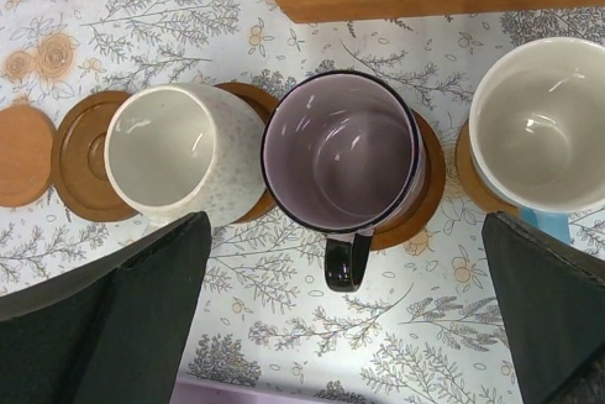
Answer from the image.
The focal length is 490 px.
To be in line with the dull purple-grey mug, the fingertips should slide 0.004 m left.
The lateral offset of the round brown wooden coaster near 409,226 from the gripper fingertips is 0.042 m right.
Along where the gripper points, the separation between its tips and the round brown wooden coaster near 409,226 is 0.098 m.
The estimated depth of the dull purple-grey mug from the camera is 0.348 m.
